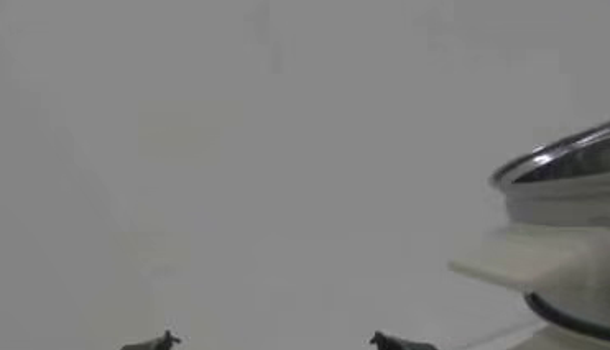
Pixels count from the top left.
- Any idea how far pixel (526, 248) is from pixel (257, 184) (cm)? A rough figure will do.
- 38 cm
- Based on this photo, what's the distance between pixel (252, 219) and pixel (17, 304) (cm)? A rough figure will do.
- 27 cm
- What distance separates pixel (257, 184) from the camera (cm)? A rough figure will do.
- 60 cm
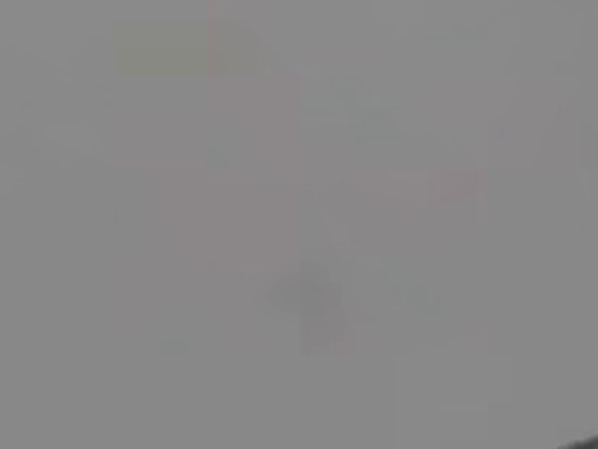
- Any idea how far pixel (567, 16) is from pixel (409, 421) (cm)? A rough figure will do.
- 33 cm
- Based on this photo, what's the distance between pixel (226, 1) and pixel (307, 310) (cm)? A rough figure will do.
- 22 cm
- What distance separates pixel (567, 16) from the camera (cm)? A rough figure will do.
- 79 cm
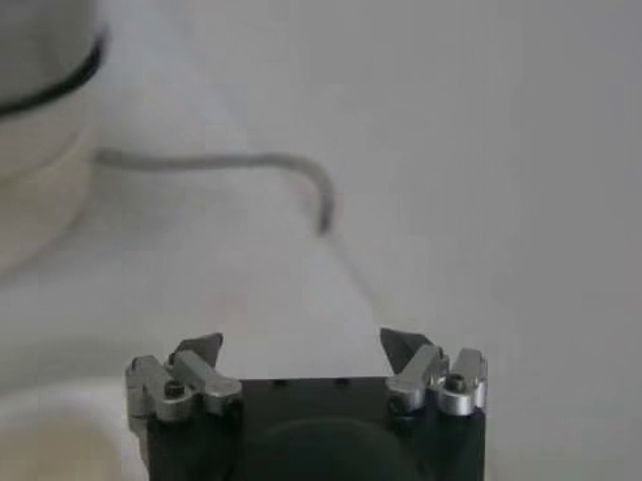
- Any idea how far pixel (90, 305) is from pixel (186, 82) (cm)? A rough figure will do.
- 36 cm
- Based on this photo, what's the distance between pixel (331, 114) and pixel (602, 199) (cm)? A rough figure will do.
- 28 cm
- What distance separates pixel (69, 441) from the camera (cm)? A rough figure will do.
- 26 cm
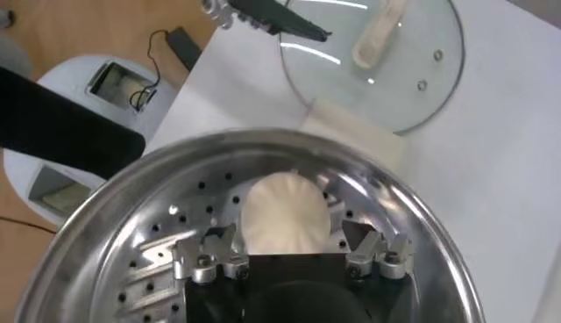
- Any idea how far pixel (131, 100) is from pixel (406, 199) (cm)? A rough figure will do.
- 109 cm
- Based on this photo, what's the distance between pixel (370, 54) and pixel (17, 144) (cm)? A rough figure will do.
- 79 cm
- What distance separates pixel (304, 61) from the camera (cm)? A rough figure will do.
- 42 cm
